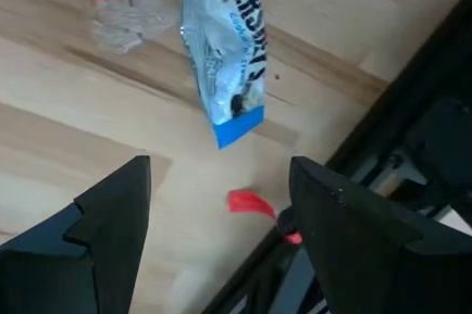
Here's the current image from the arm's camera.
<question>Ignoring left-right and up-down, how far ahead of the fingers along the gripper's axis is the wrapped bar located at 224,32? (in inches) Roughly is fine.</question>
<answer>2</answer>
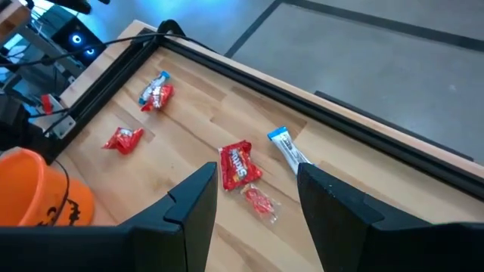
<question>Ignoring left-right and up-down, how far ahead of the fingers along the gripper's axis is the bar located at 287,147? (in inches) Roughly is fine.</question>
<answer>10</answer>
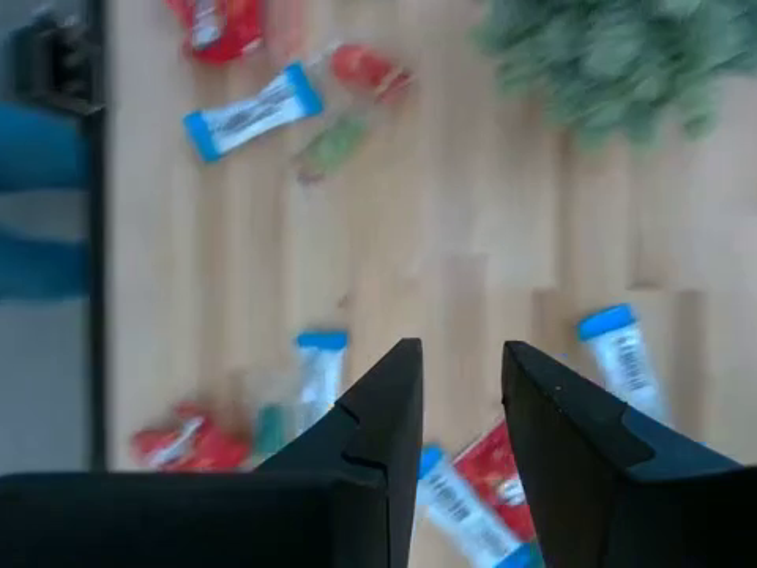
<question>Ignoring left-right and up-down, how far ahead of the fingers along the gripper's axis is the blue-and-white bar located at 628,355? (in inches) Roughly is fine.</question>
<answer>7</answer>
